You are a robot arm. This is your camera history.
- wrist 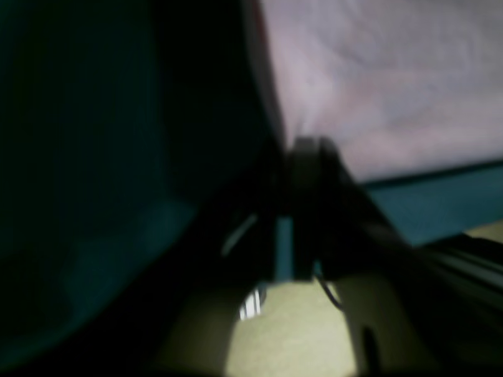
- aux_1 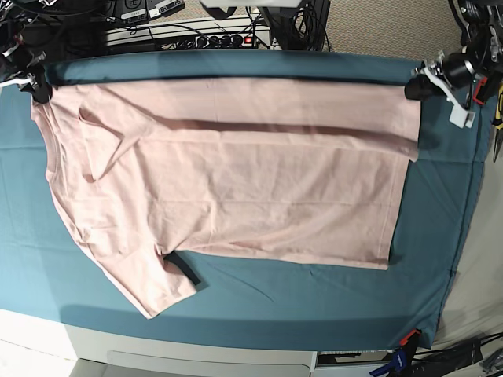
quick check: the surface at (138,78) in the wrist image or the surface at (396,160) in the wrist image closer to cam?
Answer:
The surface at (138,78) in the wrist image.
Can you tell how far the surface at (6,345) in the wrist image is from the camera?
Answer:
0.111m.
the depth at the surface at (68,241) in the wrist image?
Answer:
0.111m.
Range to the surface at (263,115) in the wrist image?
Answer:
0.125m.
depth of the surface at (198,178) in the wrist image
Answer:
0.121m.
